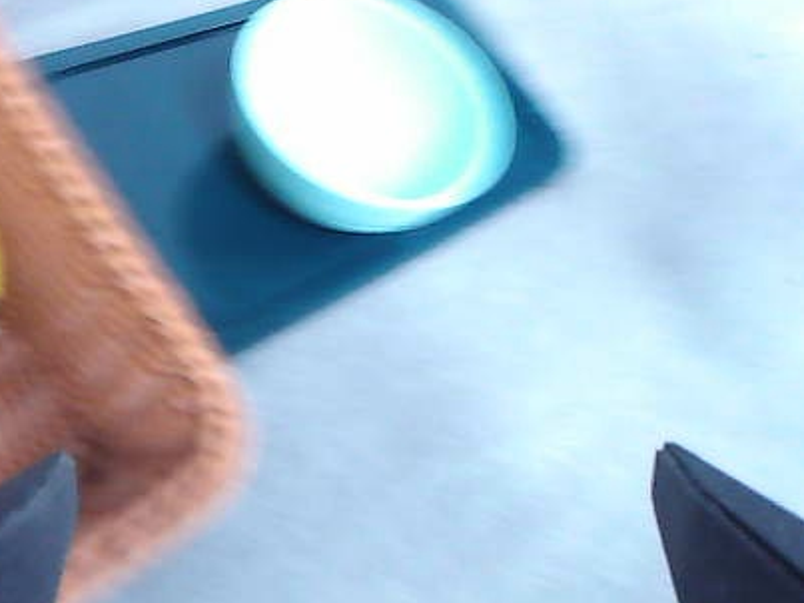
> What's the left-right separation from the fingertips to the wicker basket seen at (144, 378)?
7.7 cm to the left to line up with the wicker basket seen at (144, 378).
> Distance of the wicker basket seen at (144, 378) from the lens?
About 30.7 cm.
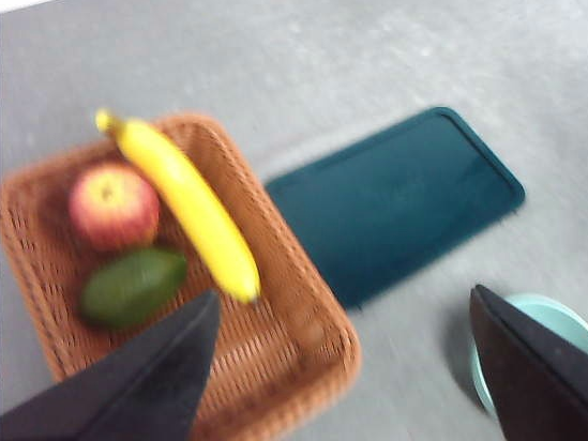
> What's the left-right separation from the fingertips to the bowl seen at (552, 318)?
19.3 cm to the right to line up with the bowl seen at (552, 318).
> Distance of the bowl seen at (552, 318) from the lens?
About 46.2 cm.
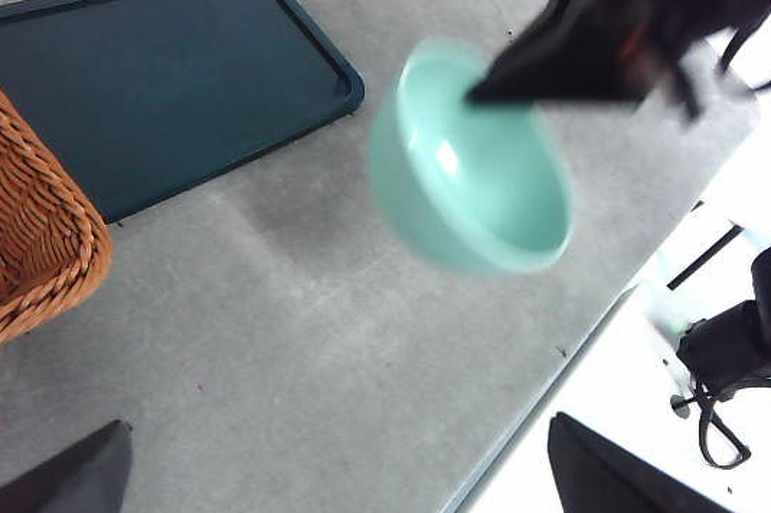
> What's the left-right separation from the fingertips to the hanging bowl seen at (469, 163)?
7.8 cm to the right to line up with the hanging bowl seen at (469, 163).
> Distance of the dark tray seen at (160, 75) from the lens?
About 45.5 cm.
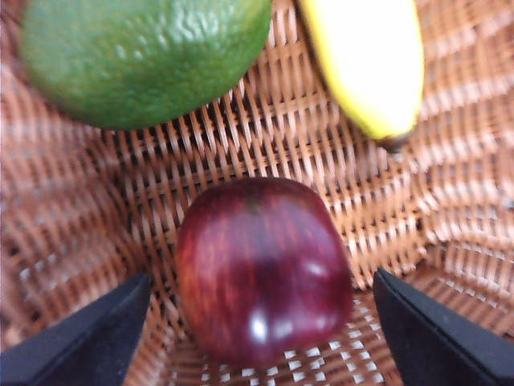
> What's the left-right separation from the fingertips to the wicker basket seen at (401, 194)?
6.4 cm to the right to line up with the wicker basket seen at (401, 194).
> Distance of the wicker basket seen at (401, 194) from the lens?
About 17.3 cm.
